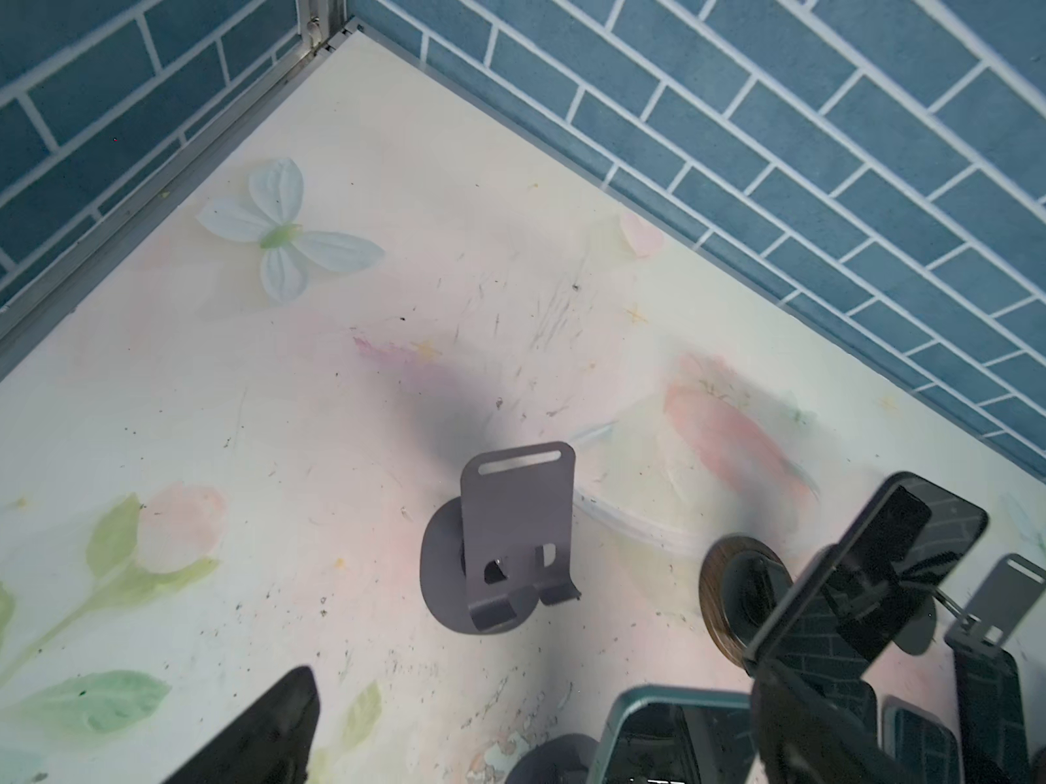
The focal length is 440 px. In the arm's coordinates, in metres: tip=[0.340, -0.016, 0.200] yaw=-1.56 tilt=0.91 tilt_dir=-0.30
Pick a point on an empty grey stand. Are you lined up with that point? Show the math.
Empty grey stand: at (508, 537)
Where the gripper would land, going straight down: (408, 644)
Offset right in the picture ≈ 0.035 m
Offset up in the picture ≈ 0.048 m
Picture right, in the arm's axes = (cos(yaw), sin(yaw)) = (cos(-1.56), sin(-1.56)) = (0.011, -1.000)
Picture up, in the arm's axes = (-sin(yaw), cos(yaw)) = (1.000, 0.011)
Move = offset right · picture right + offset up · picture up = 0.035 · (0.011, -1.000) + 0.048 · (1.000, 0.011) = (0.048, -0.034) m
Goal = tip + move = (0.340, -0.016) + (0.048, -0.034) = (0.388, -0.050) m
Distance to move = √(0.048² + (-0.034)²) = 0.059 m
Lined up (within 0.02 m)? 0.059 ≥ 0.02, so no
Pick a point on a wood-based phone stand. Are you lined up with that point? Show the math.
Wood-based phone stand: at (739, 596)
Where the gripper would land, going straight down: (408, 644)
Offset right in the picture ≈ 0.244 m
Offset up in the picture ≈ 0.025 m
Picture right, in the arm's axes = (cos(yaw), sin(yaw)) = (cos(-1.56), sin(-1.56)) = (0.011, -1.000)
Picture up, in the arm's axes = (-sin(yaw), cos(yaw)) = (1.000, 0.011)
Move = offset right · picture right + offset up · picture up = 0.244 · (0.011, -1.000) + 0.025 · (1.000, 0.011) = (0.028, -0.244) m
Goal = tip + move = (0.340, -0.016) + (0.028, -0.244) = (0.368, -0.260) m
Distance to move = √(0.028² + (-0.244)²) = 0.246 m
Lined up (within 0.02 m)? 0.246 ≥ 0.02, so no
